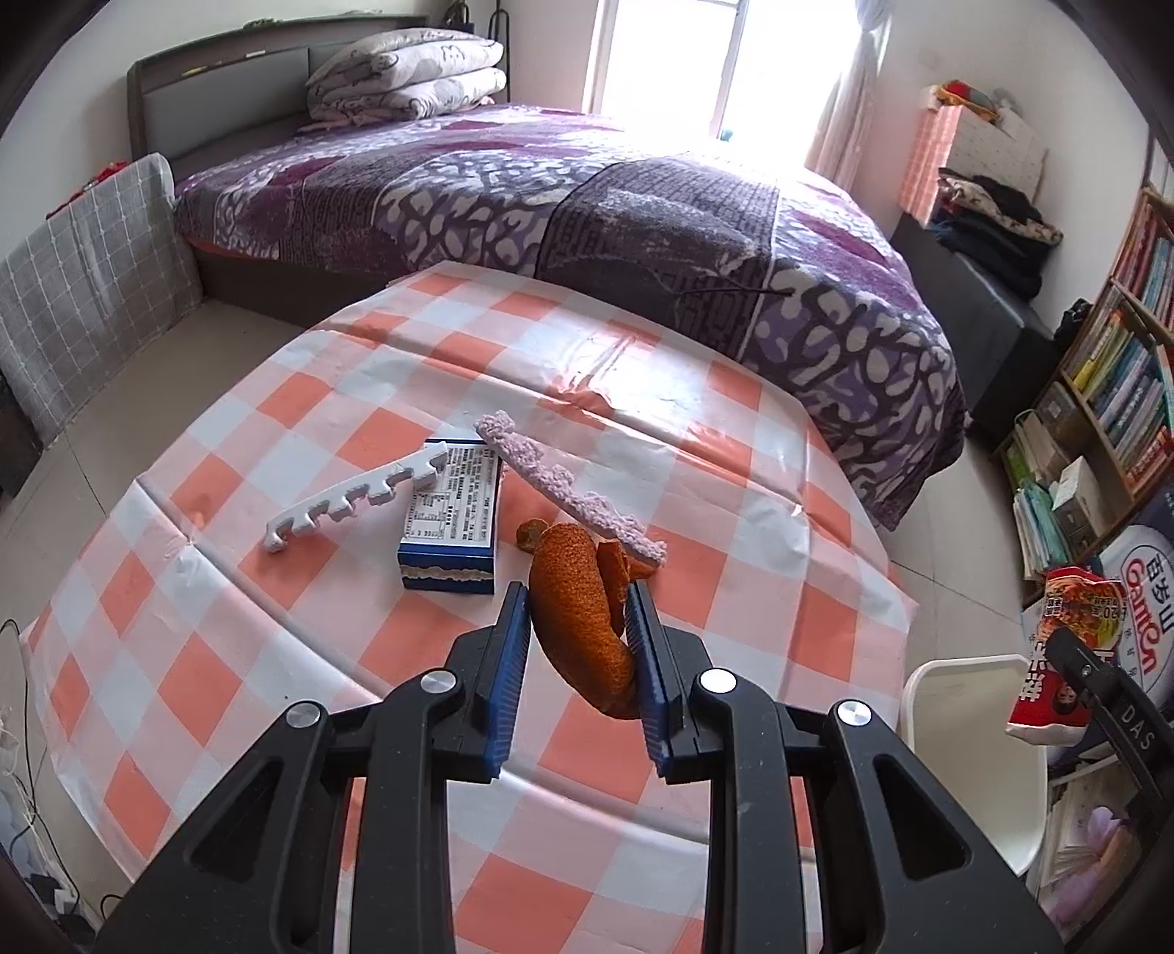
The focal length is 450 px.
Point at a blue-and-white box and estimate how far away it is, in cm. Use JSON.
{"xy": [450, 531], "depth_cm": 25.7}
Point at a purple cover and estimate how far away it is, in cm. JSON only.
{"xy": [768, 269], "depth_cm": 42.9}
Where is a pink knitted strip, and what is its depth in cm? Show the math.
Location: (519, 452)
Opposite edges: (480, 418), (659, 564)
Size in pixels = sqrt((659 - 480)**2 + (564 - 418)**2) = 231 px
Physical size ~ 14.8 cm
Distance = focal length * physical size / size in pixels = 450 * 14.8 / 231 = 28.8 cm
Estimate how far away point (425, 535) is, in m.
0.254
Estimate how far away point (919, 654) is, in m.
0.524
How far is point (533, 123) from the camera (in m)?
1.025
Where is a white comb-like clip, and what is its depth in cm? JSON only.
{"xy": [376, 485], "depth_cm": 25.9}
